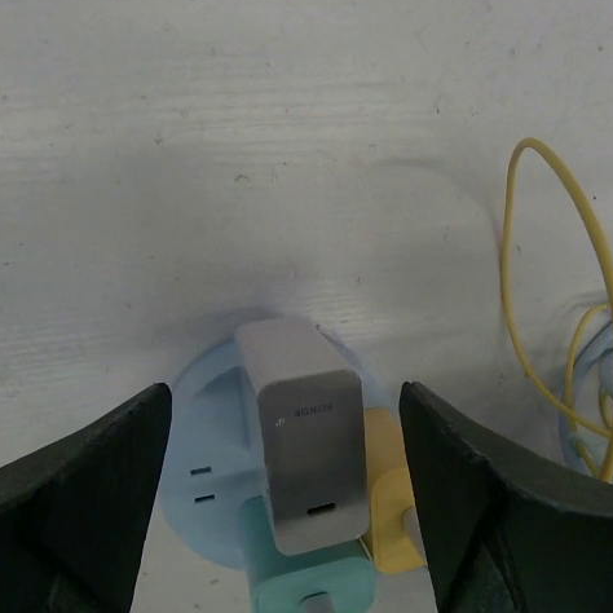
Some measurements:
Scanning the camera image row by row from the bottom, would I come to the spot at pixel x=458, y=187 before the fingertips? No.
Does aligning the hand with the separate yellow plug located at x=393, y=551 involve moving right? Yes.
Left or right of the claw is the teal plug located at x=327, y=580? Right.
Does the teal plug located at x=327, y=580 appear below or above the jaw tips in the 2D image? Below.
